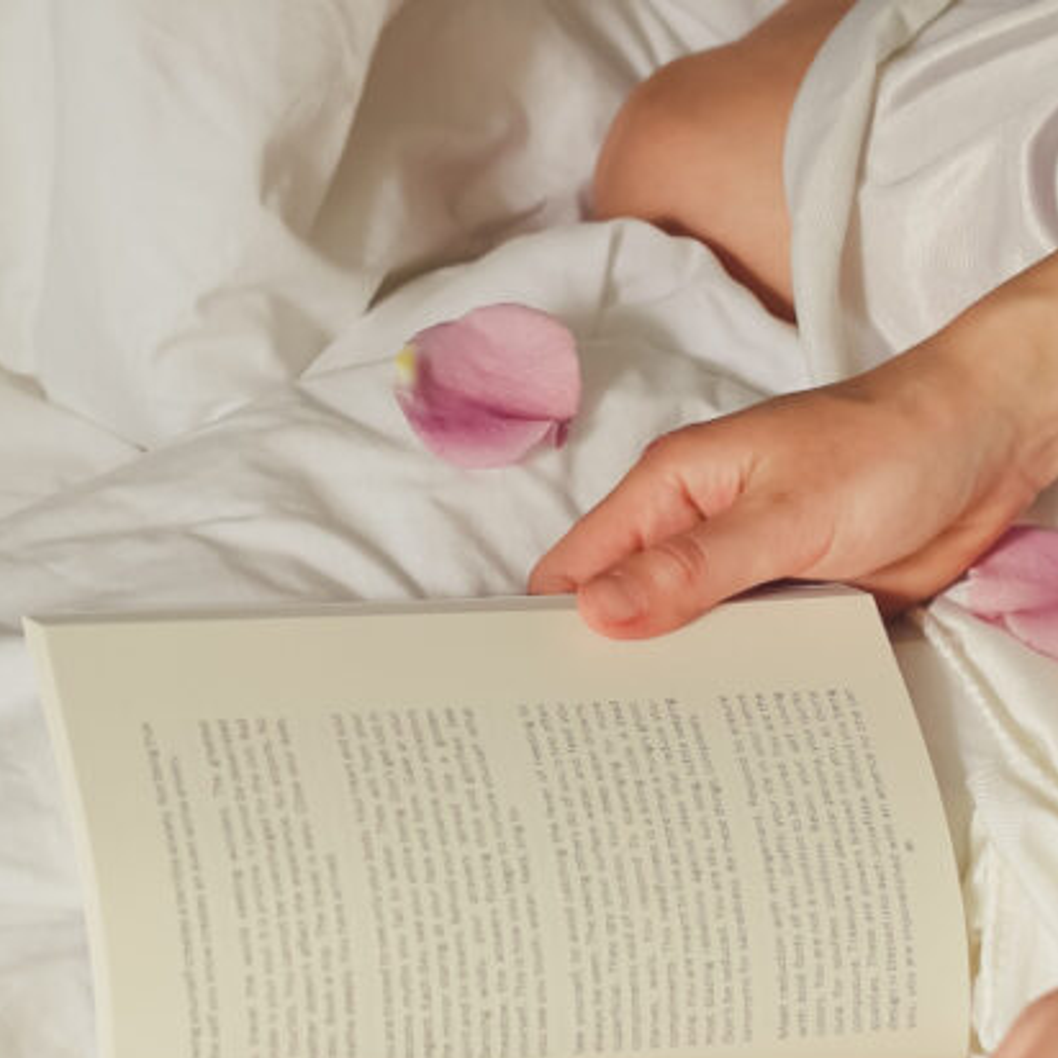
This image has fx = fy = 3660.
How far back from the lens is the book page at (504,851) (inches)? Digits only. 32.9
